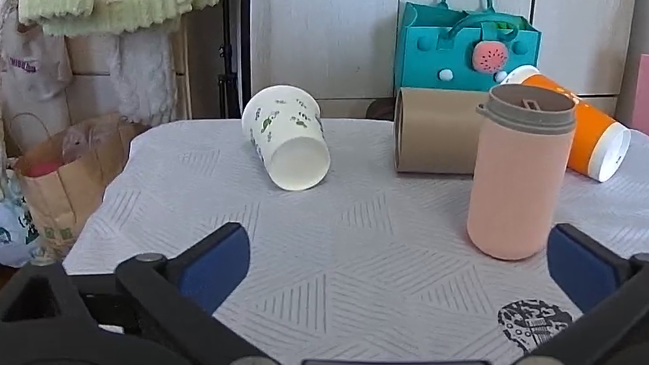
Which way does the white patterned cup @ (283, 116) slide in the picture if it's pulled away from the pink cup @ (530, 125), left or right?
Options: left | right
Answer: left
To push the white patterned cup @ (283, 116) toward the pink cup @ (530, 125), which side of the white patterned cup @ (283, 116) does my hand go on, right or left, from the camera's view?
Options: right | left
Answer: left
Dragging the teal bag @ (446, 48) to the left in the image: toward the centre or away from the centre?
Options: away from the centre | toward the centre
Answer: toward the centre
